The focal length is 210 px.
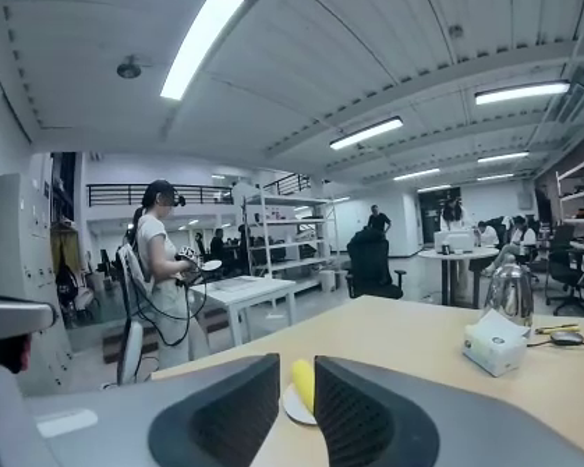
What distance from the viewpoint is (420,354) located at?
453 millimetres

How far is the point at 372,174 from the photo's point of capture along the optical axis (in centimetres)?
506.3

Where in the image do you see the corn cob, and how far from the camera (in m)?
(303, 384), 0.371 m

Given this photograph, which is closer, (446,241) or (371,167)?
(446,241)

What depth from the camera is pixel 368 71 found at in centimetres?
199.9

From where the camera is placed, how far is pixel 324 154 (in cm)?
442.9

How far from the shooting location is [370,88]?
2.302 metres

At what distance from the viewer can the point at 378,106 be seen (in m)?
2.391

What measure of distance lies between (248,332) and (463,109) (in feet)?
14.407

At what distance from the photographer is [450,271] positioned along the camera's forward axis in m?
2.377

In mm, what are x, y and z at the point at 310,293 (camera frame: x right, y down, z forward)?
(355, 1181, 4022)

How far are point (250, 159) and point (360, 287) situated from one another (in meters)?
3.030

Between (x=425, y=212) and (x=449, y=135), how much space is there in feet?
6.778

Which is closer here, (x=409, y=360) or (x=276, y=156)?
(x=409, y=360)

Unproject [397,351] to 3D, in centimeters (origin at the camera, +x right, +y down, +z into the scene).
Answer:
(29.6, 32.8, 49.3)

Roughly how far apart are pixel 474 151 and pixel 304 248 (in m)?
5.438

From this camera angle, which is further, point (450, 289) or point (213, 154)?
point (213, 154)

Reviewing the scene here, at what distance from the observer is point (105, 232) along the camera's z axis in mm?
5970
